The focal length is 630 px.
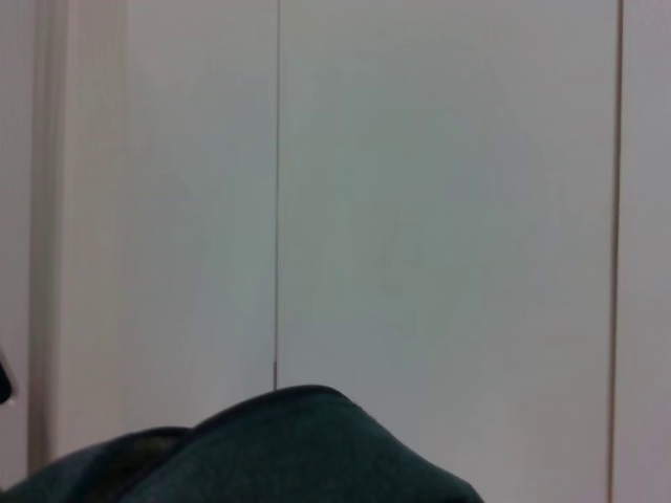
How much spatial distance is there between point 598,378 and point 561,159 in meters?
0.133

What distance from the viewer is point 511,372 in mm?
424

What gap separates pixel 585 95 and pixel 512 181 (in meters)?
0.067

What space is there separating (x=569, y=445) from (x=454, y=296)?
12.0 cm

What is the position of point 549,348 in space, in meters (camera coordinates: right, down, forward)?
(0.131, 0.060, 0.402)

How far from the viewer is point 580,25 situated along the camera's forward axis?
1.220ft

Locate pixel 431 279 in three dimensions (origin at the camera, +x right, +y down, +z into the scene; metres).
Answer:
(0.065, 0.019, 0.462)

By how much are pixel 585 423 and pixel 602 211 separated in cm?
13.0

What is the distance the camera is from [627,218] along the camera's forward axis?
0.361 meters

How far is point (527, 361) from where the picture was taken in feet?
1.359

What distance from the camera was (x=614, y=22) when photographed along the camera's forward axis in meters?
0.358

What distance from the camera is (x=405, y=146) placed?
47.1 cm

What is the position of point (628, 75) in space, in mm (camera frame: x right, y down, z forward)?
(158, -98, 355)

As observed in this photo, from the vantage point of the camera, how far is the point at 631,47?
0.352 meters

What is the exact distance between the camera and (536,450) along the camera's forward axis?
1.369 ft

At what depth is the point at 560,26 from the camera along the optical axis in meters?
0.380

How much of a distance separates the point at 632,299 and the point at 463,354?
12.5 cm

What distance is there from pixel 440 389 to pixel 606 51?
250 millimetres
